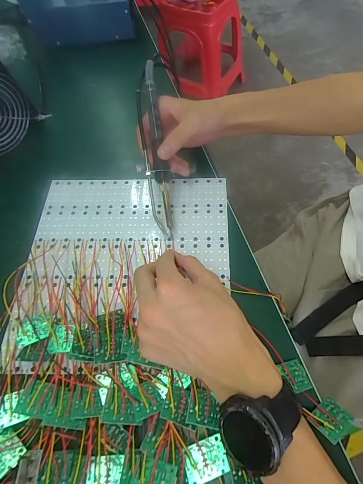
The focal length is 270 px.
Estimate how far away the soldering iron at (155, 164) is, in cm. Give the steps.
Opposite edges: (146, 61), (169, 240)
Physical span across the view ≈ 21.5 cm
Apparent span = √((169 - 146)² + (240 - 61)²) = 180 px
Depth = focal length × physical span / apparent span = 270 × 21.5 / 180 = 32.2 cm
